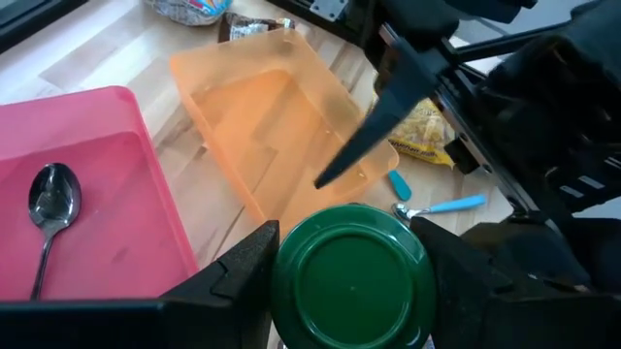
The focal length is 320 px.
point (27,167) camera depth ... 0.334 meters
point (1,142) camera depth ... 0.318 meters
point (71,290) camera depth ... 0.293 meters
point (489,279) camera depth ... 0.066 meters
point (137,144) camera depth ... 0.375 meters
point (166,265) camera depth ... 0.323 meters
point (319,316) camera range ... 0.081 meters
